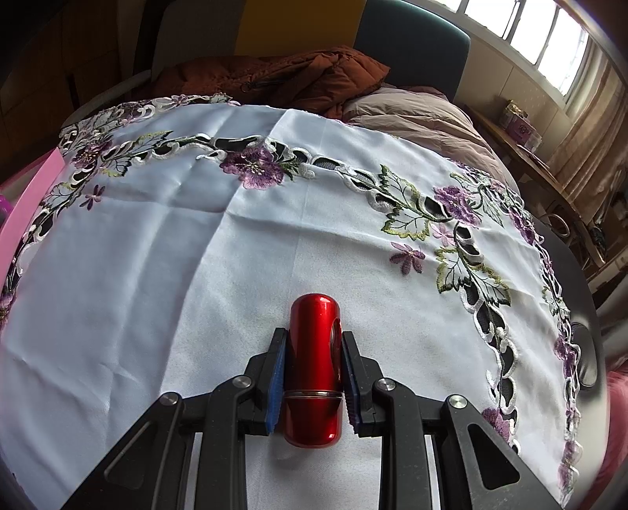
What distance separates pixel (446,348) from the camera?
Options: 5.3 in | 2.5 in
5.3 in
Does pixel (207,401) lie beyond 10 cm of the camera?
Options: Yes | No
No
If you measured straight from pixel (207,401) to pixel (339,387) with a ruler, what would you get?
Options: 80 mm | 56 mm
56 mm
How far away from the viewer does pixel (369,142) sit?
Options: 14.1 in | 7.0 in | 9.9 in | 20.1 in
9.9 in
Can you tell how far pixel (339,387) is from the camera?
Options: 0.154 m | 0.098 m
0.098 m
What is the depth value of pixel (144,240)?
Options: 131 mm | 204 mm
131 mm
